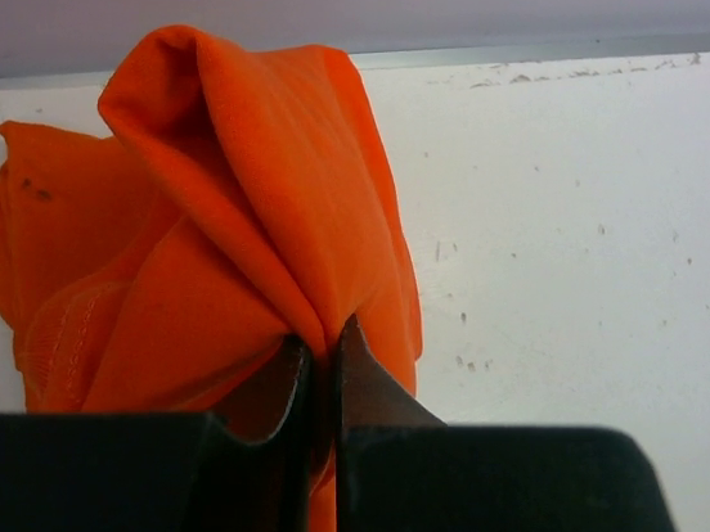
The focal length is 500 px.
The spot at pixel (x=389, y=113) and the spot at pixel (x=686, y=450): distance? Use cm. Estimated: 40 cm.
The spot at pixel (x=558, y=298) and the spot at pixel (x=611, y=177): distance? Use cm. Estimated: 13 cm.
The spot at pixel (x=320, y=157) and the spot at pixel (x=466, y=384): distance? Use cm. Estimated: 29 cm.
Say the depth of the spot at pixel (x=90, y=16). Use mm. 289 mm or so.
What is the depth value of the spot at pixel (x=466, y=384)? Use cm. I'd say 38 cm.
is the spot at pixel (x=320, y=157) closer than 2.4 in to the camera no
